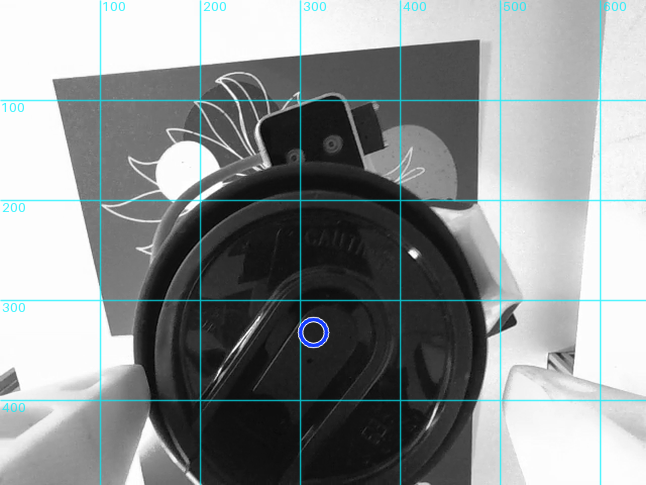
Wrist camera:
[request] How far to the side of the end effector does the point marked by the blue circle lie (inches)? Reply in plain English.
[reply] About 0.1 inches left, I think.
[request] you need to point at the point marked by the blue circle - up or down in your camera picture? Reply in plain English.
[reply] Up, in the image.
